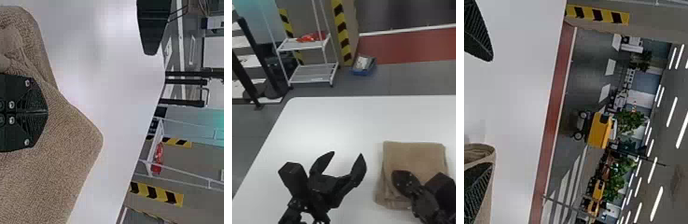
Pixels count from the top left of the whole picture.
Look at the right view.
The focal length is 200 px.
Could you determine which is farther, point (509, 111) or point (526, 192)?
point (526, 192)

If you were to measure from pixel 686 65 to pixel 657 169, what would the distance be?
4.20 m

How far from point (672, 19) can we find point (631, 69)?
13.04 metres

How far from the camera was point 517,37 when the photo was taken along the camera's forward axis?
358 millimetres

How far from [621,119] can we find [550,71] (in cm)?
894.1

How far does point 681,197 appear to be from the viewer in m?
4.80

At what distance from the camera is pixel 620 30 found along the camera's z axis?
2.31 m

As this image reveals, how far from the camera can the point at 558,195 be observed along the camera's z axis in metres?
4.76

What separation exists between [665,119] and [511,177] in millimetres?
9601

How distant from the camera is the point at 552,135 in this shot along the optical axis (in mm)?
3431

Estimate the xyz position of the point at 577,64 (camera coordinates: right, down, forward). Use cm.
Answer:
(2.5, -86.4, 370.1)

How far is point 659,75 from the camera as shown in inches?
543.52

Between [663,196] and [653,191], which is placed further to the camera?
[653,191]

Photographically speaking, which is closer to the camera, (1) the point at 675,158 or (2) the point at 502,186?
(2) the point at 502,186

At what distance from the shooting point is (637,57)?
1390.8cm

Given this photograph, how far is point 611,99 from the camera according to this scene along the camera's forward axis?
9554 millimetres

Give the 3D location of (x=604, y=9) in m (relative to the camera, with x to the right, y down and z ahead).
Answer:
(0.269, -0.968, 1.902)

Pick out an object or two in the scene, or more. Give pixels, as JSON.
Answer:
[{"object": "towel", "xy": [475, 151]}]
